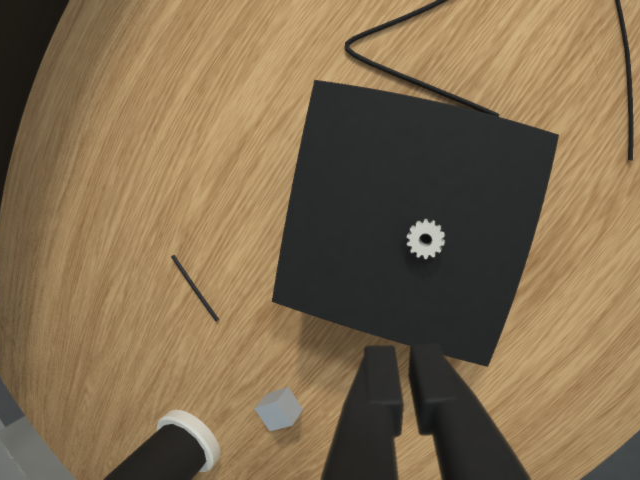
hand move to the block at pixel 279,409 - Left by 3 inches, down by 8 inches, forward by 7 inches
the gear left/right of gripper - Right
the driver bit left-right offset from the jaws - Left by 7 inches
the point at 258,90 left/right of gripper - Left
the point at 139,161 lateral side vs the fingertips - Left
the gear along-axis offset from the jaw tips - 5 inches
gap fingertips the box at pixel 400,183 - 6 inches
